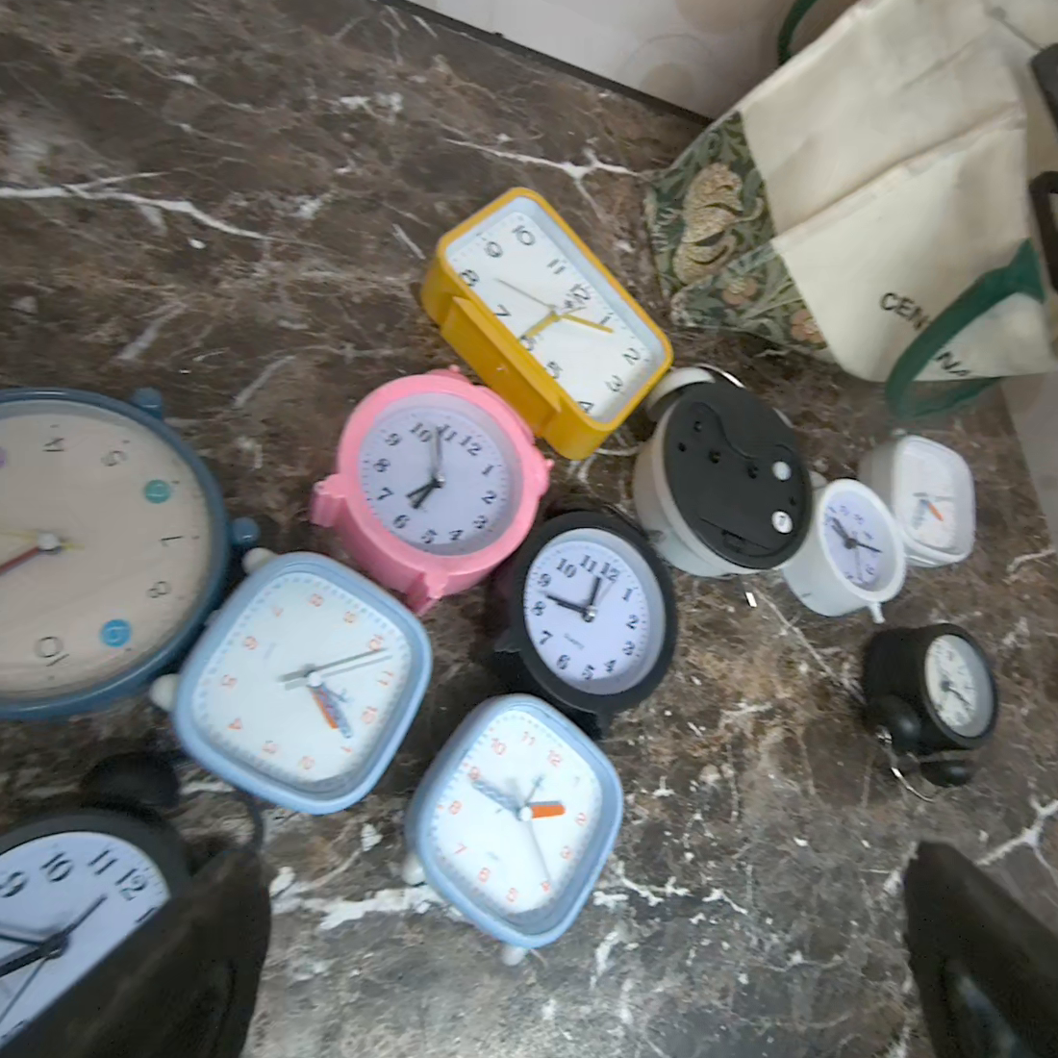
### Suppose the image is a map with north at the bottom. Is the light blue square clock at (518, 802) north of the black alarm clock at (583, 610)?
Yes.

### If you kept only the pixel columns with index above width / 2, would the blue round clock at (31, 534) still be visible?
No.

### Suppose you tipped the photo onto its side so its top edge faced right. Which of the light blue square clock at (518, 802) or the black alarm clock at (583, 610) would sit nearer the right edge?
The black alarm clock.

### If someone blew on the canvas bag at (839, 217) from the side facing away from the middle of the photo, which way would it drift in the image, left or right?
Left.

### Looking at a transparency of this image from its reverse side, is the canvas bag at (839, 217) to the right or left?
Left.

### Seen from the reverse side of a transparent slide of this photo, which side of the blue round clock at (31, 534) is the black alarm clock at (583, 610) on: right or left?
Left.

